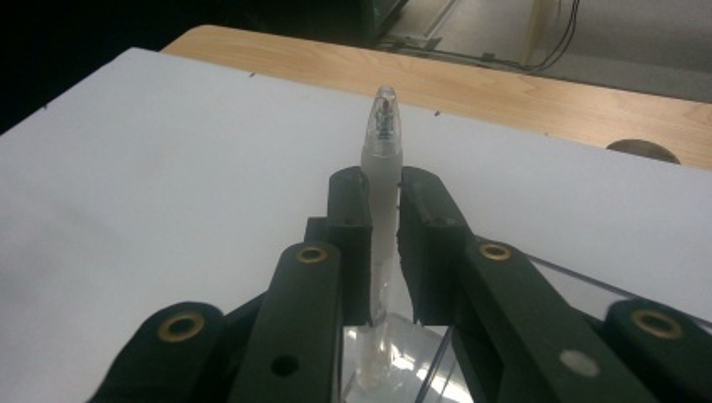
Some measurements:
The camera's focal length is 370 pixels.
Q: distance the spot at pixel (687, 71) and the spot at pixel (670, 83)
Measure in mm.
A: about 102 millimetres
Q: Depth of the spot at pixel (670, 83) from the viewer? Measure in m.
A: about 1.307 metres
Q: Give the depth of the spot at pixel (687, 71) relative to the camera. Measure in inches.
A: about 52.6 inches
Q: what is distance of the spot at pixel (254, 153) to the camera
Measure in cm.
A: about 30.6 centimetres
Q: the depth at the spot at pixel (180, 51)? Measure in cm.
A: about 47.6 centimetres
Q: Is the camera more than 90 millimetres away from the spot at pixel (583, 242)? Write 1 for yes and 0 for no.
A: 1
